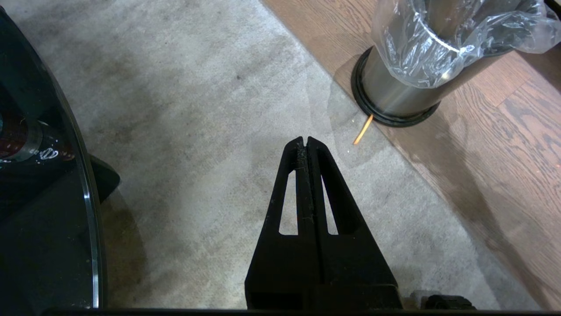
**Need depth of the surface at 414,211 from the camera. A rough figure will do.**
69 cm

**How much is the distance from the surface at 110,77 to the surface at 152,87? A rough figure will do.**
12 cm

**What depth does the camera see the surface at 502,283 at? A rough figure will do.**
66 cm

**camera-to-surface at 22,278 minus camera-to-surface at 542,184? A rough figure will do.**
-46 cm

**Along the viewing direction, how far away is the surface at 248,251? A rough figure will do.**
67 cm

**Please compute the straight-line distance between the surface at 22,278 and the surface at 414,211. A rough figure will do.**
71 cm

